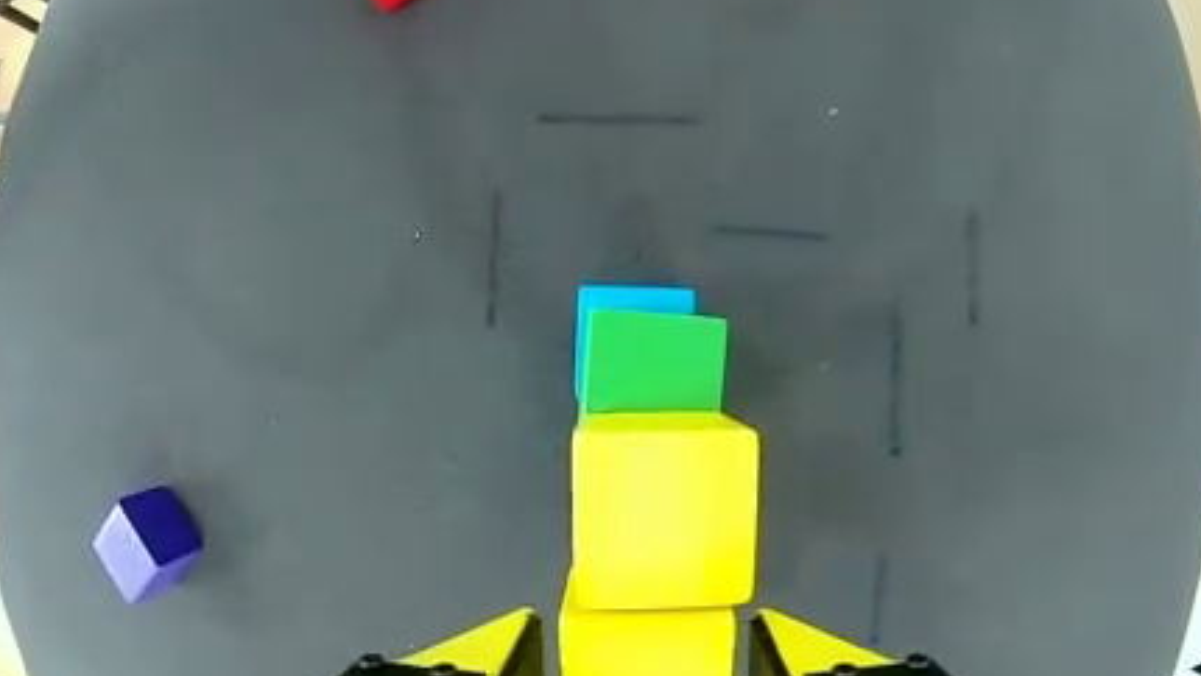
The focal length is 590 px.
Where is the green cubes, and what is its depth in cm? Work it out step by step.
Position in the image: (654, 358)
Endpoints: (586, 359), (725, 368)
Span in the image = √((725 − 586)² + (368 − 359)²) = 139 px
Real span ≈ 2.8 cm
Depth = focal length × real span / span in the image = 590 × 2.8 / 139 = 11.9 cm
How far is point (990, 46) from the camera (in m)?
0.174
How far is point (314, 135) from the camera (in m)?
0.163
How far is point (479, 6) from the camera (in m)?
0.164
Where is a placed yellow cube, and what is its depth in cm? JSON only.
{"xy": [666, 501], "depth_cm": 8.9}
